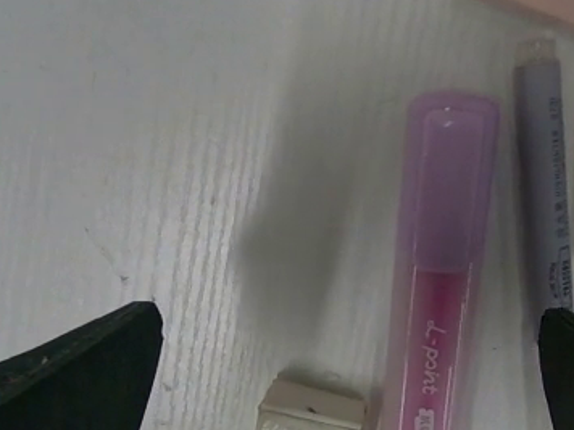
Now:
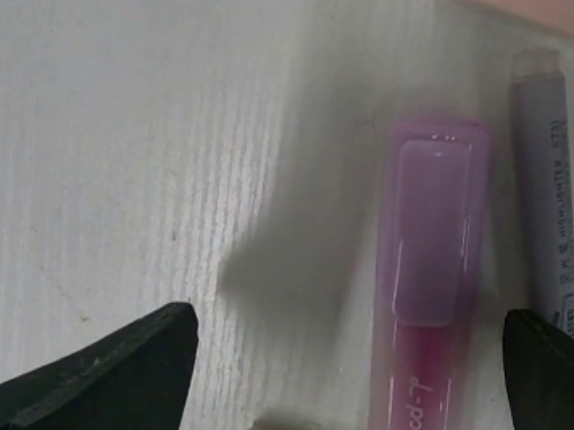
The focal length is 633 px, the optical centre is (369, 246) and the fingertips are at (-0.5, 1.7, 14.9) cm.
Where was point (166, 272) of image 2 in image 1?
[204, 234]
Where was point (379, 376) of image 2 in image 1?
[397, 322]
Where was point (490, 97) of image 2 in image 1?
[496, 78]
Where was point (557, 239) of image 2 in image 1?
[553, 198]
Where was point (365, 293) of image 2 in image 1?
[379, 253]
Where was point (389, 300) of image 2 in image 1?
[408, 252]
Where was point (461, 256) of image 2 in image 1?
[474, 212]
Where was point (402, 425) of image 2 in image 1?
[418, 366]
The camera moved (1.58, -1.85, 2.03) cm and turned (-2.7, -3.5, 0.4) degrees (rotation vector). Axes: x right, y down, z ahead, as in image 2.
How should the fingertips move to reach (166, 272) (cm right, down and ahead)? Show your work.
Match in image 1: (204, 234)
Lens distortion: small
Without the rotation = (204, 234) rotated by (2.7, 3.5, -0.4) degrees = (244, 205)
Disparity in x = 244 - 166 = 78 px
Pixels from centre = 244 - 369 = -125 px
Depth = (focal length · move right - pixels from centre · move ahead) / disparity = (633 · 1.58 - (-125) · 2.03) / 78 = (1000.14 - (-253.75)) / 78 = 1253.89 / 78 = 16.1 cm
Right of the camera = (x - centre x) · depth / focal length = (166 - 369) · 16.1 / 633 = -5.2 cm
Down from the camera = (y - centre y) · depth / focal length = (272 - 246) · 16.1 / 633 = 0.7 cm
From the fingertips = (right, down, depth) - fingertips = (-5.2, 0.7, 16.1) - (-0.5, 1.7, 14.9) = (-4.7, -1.0, 1.2) cm
If I closed now, would that point be between the fingertips? maybe
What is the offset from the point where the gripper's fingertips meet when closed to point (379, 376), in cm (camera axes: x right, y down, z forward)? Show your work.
Match in image 1: (397, 322)
Lens distortion: small
Without the rotation = (397, 322) rotated by (2.7, 3.5, -0.4) degrees = (436, 292)
Disparity in y = 292 - 376 = -84 px
Pixels from centre = 292 - 246 = 46 px
Depth = (focal length · move down - pixels from centre · move ahead) / disparity = (633 · (-1.85) - 46 · 2.03) / (-84) = (-1171.05 - 93.38) / (-84) = -1264.43 / (-84) = 15.1 cm
Right of the camera = (x - centre x) · depth / focal length = (379 - 369) · 15.1 / 633 = 0.2 cm
Down from the camera = (y - centre y) · depth / focal length = (376 - 246) · 15.1 / 633 = 3.1 cm
From the fingertips = (right, down, depth) - fingertips = (0.2, 3.1, 15.1) - (-0.5, 1.7, 14.9) = (0.7, 1.4, 0.2) cm
If I closed now, would that point be between the fingertips? yes
